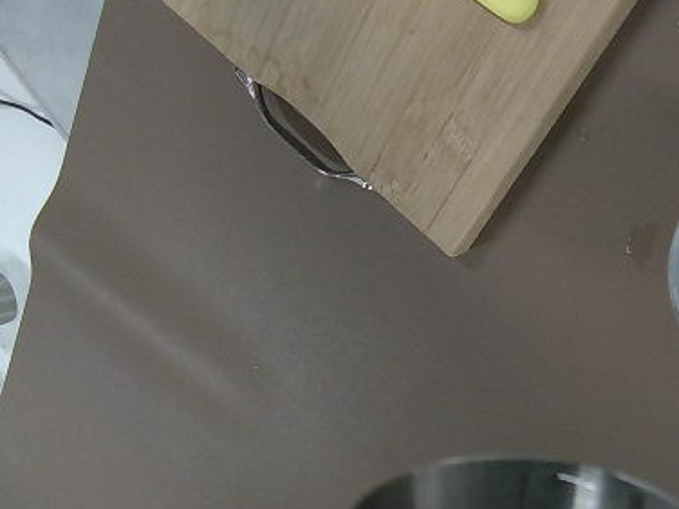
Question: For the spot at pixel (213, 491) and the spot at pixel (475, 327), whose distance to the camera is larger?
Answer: The spot at pixel (213, 491).

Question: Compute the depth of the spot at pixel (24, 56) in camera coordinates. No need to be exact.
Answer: ~75 cm.

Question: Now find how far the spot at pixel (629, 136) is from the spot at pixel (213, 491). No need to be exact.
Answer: ~40 cm.

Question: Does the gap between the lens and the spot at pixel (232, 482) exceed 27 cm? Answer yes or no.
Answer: Yes.

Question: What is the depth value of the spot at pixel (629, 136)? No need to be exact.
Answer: ~39 cm.

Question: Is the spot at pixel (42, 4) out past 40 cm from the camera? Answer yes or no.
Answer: Yes.

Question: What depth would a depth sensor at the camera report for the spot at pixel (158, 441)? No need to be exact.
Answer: ~65 cm.

